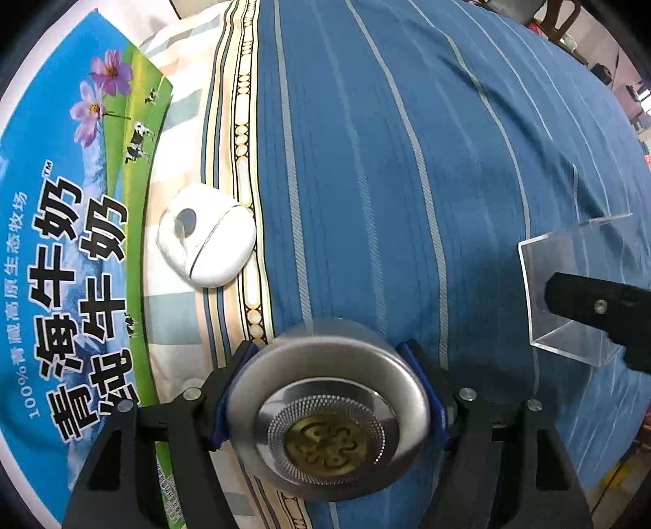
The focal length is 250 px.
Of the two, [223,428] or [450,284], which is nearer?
[223,428]

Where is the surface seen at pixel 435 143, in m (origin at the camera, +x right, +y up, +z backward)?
(0.057, 0.070, -0.108)

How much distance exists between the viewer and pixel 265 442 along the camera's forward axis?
7.2cm

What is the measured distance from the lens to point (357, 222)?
11.0cm

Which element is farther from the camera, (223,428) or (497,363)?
(497,363)

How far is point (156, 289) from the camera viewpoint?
0.12m

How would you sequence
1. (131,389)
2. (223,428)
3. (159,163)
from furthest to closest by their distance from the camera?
(159,163) > (131,389) > (223,428)

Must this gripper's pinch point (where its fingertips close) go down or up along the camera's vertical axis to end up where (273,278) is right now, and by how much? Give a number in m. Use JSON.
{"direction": "up", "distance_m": 0.034}

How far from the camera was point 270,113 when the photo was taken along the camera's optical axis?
0.12m

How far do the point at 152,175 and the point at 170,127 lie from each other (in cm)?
3.6

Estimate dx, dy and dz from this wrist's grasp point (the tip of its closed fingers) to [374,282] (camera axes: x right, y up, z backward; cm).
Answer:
(2.1, 3.2, 2.2)

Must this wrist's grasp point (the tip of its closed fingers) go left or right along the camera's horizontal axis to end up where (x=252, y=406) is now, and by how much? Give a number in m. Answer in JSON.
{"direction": "left", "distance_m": 0.025}

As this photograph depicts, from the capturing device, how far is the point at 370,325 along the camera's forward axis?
10.9 cm

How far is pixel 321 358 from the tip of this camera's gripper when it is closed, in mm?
54

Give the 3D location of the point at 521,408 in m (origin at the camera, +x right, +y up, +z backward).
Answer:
(0.074, -0.050, -0.063)

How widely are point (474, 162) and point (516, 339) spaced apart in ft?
0.32

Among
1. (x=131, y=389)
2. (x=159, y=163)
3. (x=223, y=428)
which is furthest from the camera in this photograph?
(x=159, y=163)

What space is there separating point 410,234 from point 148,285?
0.479 feet

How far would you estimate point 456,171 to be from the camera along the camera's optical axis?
107 millimetres

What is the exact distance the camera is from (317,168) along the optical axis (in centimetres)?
11.3

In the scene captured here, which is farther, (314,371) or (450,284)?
(450,284)

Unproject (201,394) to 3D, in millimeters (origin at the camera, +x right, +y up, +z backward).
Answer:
(-45, -43, -75)

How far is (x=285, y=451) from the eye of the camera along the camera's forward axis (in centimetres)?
7.1

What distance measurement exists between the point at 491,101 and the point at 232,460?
27.1 cm

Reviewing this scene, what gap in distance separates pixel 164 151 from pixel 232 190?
67 mm

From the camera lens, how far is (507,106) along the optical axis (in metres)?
0.10

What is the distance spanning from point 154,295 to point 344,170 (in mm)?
125
